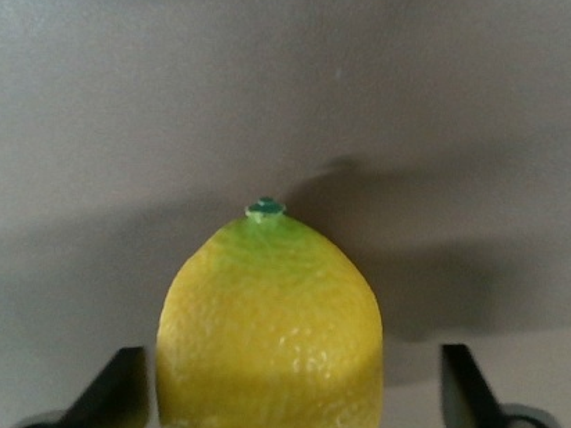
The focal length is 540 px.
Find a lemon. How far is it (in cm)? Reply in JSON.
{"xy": [269, 353], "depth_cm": 12.0}
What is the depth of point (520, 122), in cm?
13.9
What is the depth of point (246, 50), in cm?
14.2
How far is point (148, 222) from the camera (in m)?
0.174
